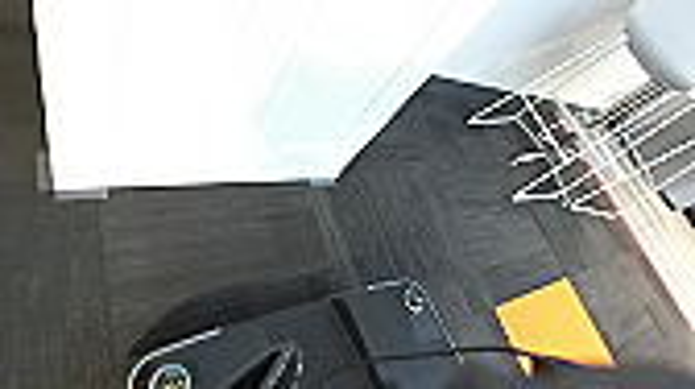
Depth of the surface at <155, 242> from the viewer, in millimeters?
approximately 912 millimeters

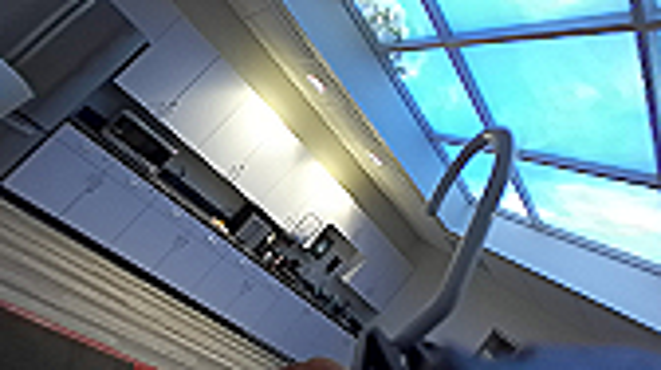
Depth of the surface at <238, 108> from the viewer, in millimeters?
approximately 4030 millimeters

